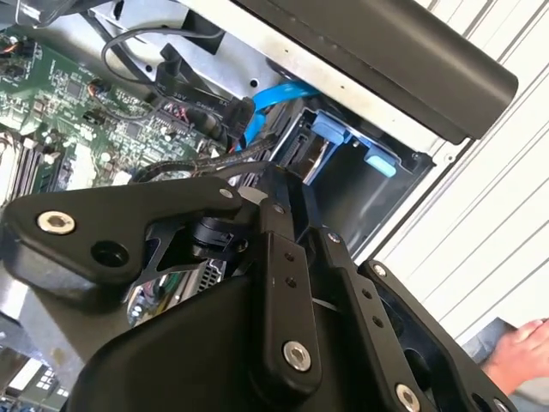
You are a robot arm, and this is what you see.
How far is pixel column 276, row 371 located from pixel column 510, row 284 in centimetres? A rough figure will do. My estimate is 44 cm.
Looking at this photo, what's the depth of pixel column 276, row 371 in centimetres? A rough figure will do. 6 cm or so.
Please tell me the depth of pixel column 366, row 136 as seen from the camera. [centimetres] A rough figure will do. That's 17 cm.
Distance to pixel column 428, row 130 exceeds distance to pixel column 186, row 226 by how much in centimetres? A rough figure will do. 5 cm.
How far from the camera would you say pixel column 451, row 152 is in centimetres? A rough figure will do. Somewhere near 16 cm.
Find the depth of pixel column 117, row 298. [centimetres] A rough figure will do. Depth: 7 cm.
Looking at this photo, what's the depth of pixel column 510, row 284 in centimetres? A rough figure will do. Approximately 39 cm.
